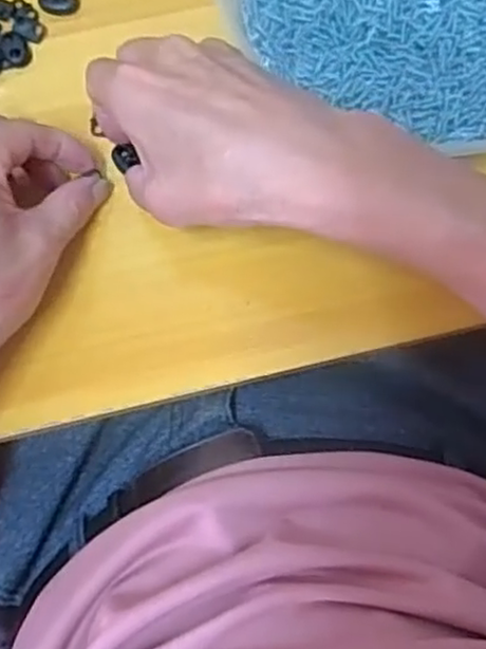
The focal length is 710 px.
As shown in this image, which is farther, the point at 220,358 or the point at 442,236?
the point at 220,358

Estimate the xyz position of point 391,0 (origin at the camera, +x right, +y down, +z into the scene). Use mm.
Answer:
(79, -172, 377)

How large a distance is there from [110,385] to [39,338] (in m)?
0.044

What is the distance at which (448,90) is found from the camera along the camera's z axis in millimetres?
375

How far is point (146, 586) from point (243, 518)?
5.0 cm

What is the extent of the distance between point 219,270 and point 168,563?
153 millimetres

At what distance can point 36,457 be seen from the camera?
39.3cm

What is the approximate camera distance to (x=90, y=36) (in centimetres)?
42.8

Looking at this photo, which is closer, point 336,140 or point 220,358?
point 336,140

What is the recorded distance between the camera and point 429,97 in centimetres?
37.7

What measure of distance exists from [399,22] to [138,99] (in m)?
0.158

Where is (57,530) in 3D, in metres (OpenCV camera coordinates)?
(-0.098, 0.110, 0.389)

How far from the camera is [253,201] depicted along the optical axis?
0.991 ft

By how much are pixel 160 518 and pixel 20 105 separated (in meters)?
0.247

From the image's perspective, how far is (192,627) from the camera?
0.965ft

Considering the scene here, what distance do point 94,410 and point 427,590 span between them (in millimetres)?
183

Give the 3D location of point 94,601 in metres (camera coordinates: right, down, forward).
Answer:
(-0.064, 0.121, 0.314)

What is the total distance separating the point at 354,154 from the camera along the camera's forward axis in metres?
0.289

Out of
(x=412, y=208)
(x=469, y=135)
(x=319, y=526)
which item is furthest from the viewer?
(x=469, y=135)

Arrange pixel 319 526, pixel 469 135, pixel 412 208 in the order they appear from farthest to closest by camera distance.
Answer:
pixel 469 135 → pixel 319 526 → pixel 412 208

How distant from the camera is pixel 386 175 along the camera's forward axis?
28.7 cm

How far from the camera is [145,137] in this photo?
31.6cm

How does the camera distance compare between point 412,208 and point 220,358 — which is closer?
point 412,208
